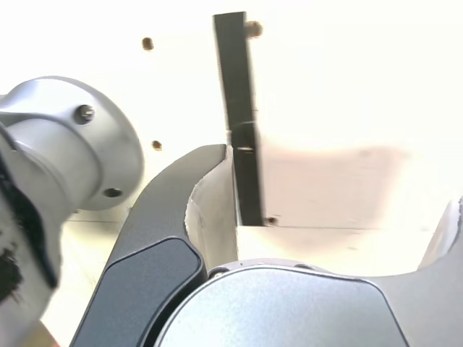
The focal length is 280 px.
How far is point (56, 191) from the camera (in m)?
0.159
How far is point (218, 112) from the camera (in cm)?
18.2
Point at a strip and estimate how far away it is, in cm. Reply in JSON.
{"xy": [239, 109], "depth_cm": 17.9}
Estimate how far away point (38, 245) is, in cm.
14.7
